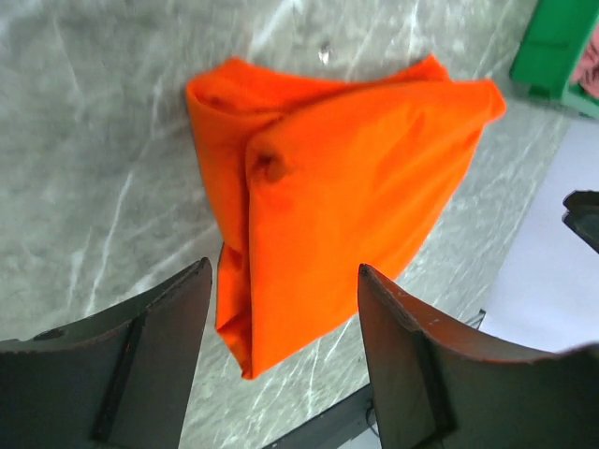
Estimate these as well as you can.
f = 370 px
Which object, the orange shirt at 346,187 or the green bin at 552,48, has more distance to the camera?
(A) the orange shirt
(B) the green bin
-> B
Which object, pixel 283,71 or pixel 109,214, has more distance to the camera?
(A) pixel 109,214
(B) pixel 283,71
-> B
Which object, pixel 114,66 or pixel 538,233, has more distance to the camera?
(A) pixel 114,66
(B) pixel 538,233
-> B
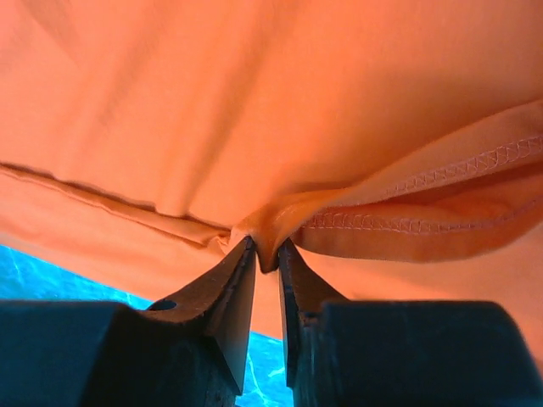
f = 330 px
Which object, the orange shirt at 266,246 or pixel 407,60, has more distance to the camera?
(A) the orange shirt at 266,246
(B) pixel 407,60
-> A
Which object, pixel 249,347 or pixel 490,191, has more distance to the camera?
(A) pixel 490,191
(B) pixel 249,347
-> B
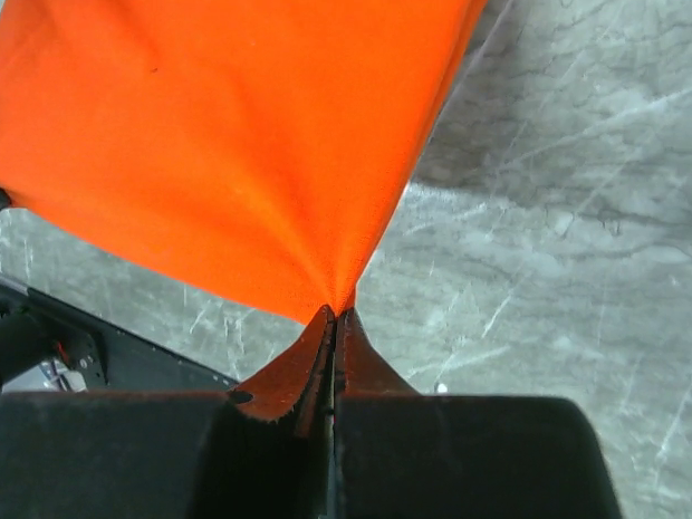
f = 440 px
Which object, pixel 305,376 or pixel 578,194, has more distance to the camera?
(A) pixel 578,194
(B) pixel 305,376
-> A
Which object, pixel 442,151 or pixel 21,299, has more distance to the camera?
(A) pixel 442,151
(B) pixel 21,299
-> B
